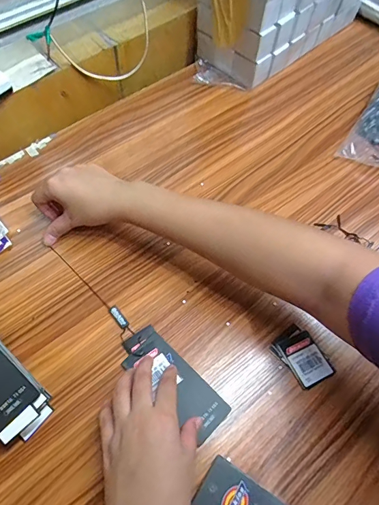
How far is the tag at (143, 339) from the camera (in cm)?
40.5
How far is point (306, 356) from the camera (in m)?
0.390
